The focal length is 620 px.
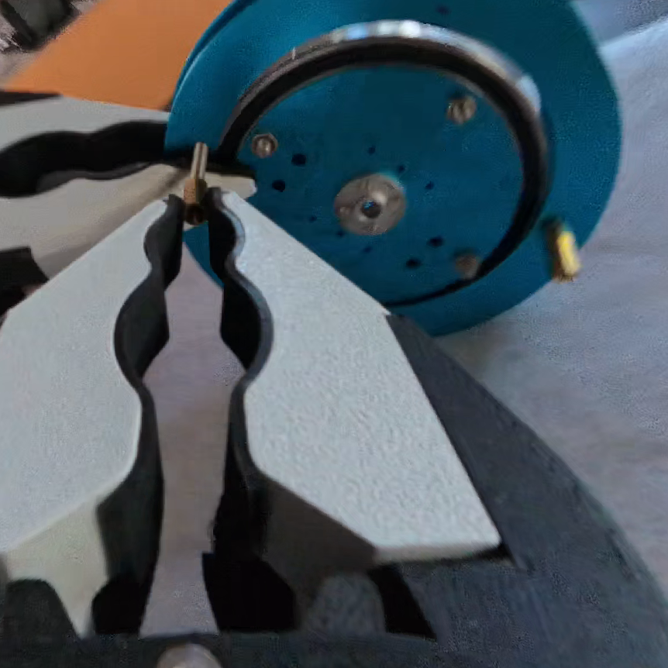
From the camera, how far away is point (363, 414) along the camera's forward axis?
3.29 inches

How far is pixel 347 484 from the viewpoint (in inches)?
2.97

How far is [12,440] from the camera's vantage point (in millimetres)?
71

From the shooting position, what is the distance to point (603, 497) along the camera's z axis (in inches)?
6.66

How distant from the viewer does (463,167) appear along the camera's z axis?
175mm

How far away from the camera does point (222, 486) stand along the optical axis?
212 mm

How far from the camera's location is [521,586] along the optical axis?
2.76 inches
